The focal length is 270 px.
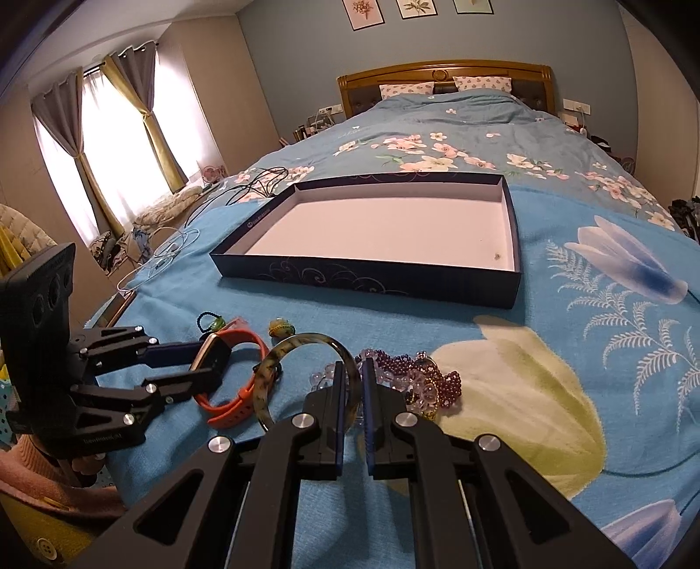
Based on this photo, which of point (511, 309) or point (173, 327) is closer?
point (511, 309)

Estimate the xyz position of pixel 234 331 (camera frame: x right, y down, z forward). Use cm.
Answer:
(-8.6, 2.0, 18.3)

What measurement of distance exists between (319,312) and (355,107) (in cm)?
242.4

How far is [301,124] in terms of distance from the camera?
7.667 feet

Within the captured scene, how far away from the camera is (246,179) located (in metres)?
0.997

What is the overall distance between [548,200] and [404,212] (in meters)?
0.181

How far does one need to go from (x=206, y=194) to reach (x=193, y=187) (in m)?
0.154

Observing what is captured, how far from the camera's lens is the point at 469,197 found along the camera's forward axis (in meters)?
0.279

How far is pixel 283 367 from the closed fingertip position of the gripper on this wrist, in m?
0.066

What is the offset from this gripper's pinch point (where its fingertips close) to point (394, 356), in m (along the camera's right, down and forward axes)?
(0.025, -0.004, 0.032)

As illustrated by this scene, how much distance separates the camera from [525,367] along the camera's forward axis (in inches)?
5.08

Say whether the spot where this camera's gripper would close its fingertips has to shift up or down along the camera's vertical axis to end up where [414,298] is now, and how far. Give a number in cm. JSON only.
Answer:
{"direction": "up", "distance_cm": 4.0}

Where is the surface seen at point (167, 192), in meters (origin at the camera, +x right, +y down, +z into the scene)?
(-1.755, -1.056, 1.960)

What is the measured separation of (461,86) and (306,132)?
57.54 inches

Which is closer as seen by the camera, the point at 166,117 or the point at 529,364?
the point at 529,364

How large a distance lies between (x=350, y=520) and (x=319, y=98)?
285.9 cm

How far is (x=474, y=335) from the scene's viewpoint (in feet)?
0.510

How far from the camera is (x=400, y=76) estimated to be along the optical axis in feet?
5.029

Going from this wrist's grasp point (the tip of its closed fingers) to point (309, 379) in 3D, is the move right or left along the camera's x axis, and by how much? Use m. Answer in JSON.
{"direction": "left", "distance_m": 0.027}

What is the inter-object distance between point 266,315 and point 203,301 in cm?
9.9

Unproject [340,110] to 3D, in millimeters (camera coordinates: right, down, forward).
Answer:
(-106, -1804, 2048)

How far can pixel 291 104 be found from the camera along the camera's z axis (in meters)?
2.179

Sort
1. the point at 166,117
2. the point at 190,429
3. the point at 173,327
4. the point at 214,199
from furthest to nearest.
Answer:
the point at 166,117 > the point at 214,199 > the point at 173,327 > the point at 190,429

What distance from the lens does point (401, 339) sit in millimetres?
169

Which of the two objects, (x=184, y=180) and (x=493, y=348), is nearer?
(x=493, y=348)

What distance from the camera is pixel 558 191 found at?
406mm

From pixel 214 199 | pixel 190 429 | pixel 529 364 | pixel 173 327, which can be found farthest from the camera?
pixel 214 199
